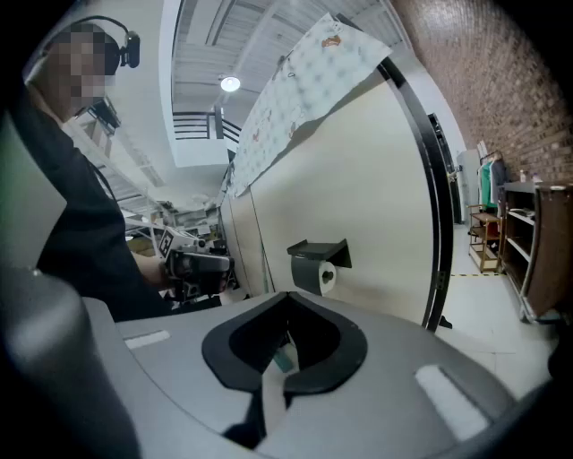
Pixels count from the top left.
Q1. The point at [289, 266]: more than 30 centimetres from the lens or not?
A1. Yes.

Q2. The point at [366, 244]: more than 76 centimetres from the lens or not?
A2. No.

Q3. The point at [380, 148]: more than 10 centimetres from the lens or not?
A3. Yes.

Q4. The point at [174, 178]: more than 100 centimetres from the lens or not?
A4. Yes.

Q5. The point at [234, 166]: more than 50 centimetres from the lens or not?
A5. Yes.

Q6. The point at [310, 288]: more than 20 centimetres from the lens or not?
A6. Yes.

